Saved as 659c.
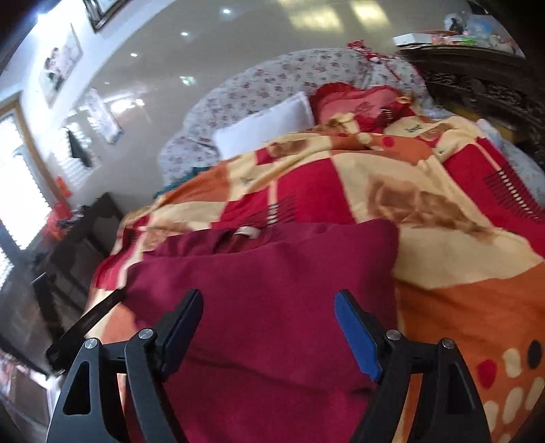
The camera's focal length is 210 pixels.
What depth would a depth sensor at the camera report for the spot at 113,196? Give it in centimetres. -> The camera is 148.8 cm from the spot at 113,196.
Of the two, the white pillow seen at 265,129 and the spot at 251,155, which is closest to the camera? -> The spot at 251,155 is nearer.
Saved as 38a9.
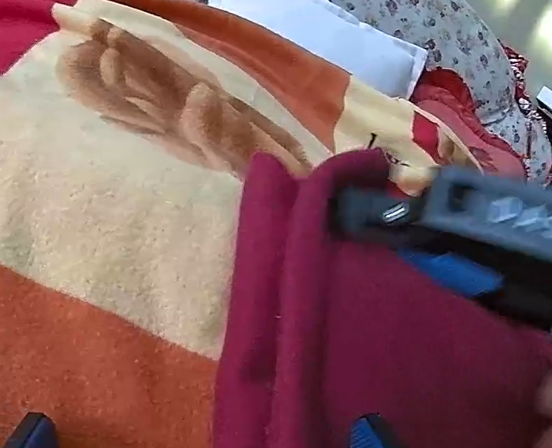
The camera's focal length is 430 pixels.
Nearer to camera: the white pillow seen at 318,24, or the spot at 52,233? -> That's the spot at 52,233.
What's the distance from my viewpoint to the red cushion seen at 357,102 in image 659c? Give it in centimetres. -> 59.2 cm or so.
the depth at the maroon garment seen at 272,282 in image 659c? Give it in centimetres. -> The depth is 20.7 cm.
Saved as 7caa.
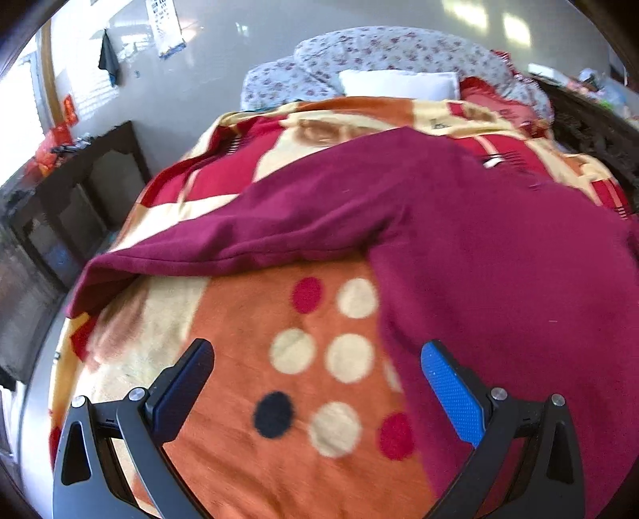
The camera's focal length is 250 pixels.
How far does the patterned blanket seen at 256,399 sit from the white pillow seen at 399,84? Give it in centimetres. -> Straight line: 86.2 cm.
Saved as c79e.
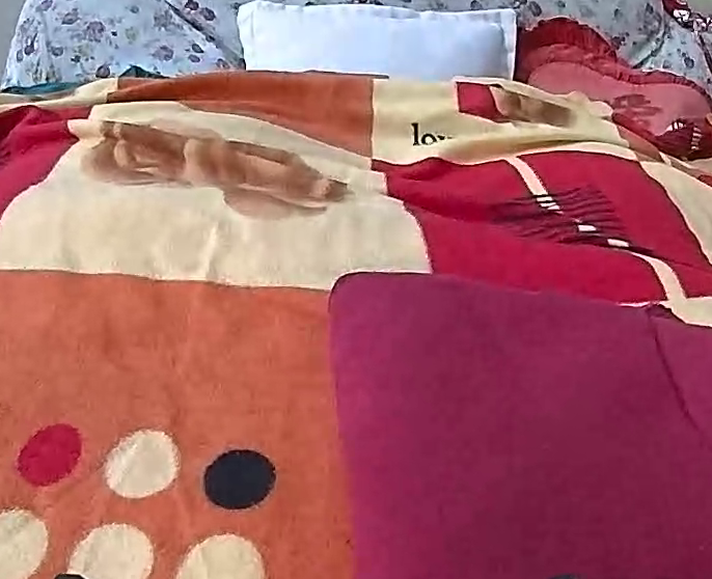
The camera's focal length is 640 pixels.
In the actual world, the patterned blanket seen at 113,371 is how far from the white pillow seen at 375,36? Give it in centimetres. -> Somewhere around 72.3 cm.
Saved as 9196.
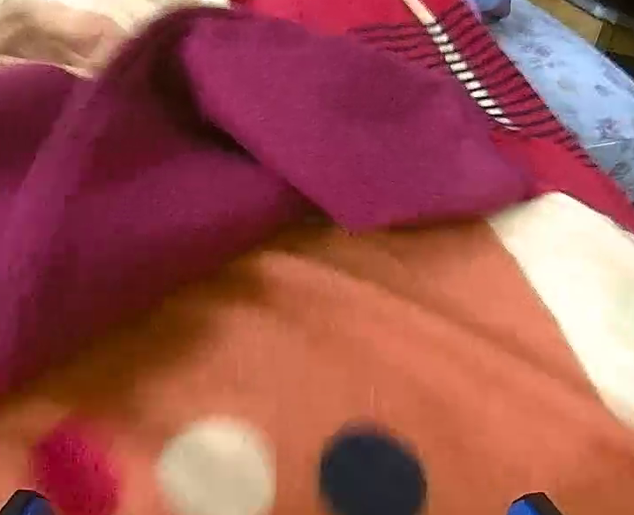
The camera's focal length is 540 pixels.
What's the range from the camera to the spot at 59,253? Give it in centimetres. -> It's about 13.3 cm away.
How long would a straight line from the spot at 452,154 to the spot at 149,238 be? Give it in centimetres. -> About 12.1 cm.
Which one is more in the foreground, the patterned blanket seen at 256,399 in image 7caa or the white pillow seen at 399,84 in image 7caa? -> I'd say the patterned blanket.
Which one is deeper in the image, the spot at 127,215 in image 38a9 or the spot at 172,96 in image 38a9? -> I think the spot at 172,96 in image 38a9.
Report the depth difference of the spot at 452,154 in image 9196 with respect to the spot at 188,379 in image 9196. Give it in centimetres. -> I'd say 5.9 cm.
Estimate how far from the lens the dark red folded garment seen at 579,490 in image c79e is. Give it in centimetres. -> Estimated at 16.3 cm.
